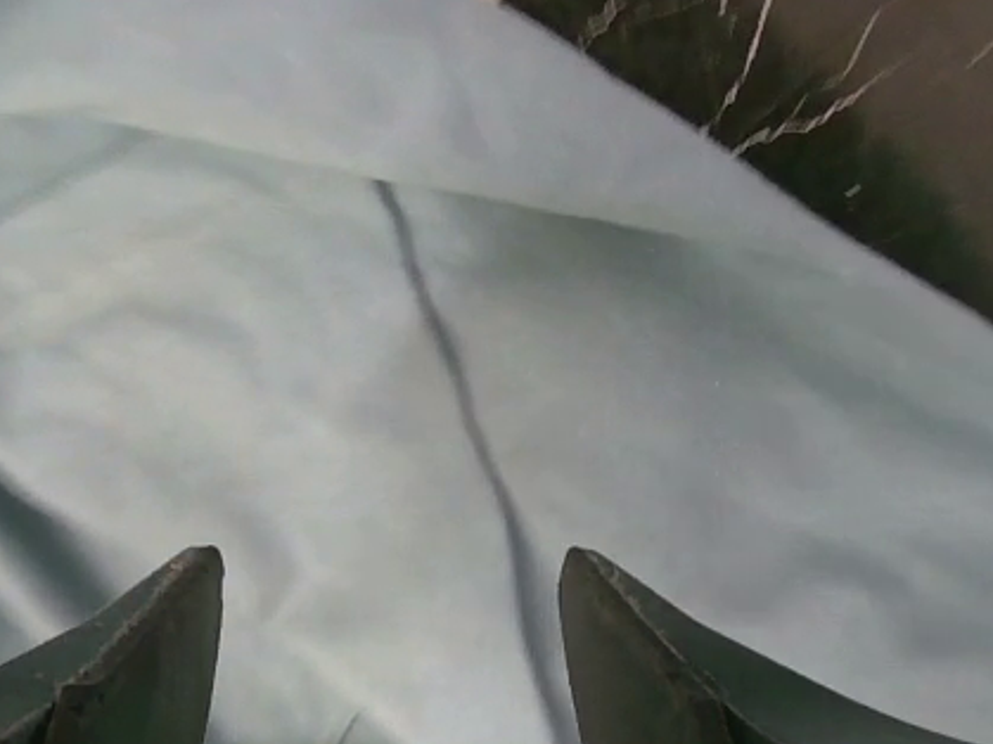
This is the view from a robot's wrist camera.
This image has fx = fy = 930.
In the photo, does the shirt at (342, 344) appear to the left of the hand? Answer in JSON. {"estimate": true}
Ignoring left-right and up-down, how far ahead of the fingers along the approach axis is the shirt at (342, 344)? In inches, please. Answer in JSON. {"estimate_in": 2.7}
